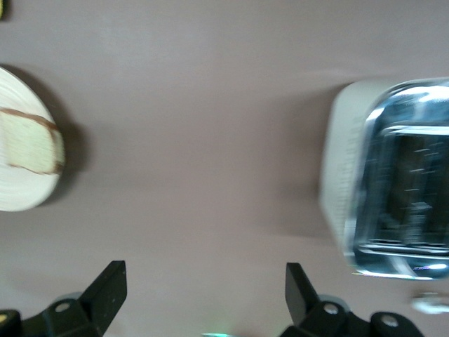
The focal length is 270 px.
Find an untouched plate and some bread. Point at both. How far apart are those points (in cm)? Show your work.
Untouched plate: pixel (25, 189), depth ≈ 56.3 cm
Bread: pixel (31, 140), depth ≈ 49.7 cm
Offset in the image plane ≈ 11.4 cm
Depth offset = 56.3 − 49.7 = 6.6 cm
Straight-line distance = √(offset in the image plane² + depth offset²) = √(11.4² + 6.6²) = 13.2 cm
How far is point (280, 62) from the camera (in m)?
0.45
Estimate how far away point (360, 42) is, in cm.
42.9
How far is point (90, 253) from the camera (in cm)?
62.8
